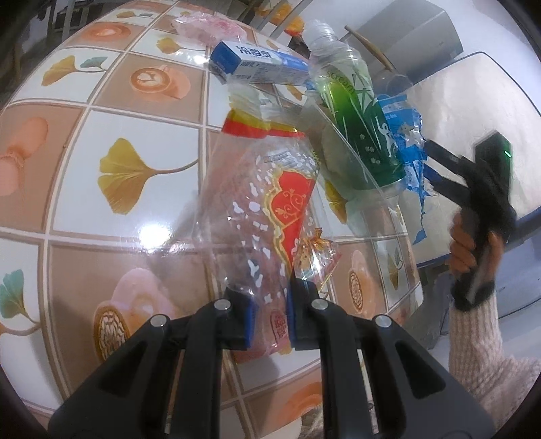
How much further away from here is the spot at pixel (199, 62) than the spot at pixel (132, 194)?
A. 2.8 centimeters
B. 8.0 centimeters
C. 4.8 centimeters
B
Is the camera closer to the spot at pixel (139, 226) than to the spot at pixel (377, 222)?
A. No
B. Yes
B
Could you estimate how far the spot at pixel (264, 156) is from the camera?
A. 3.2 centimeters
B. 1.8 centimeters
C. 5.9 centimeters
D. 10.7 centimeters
D
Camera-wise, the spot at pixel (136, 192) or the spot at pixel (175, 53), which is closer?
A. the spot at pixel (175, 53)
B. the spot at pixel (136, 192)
B
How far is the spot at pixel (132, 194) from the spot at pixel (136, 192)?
0.3 centimeters.
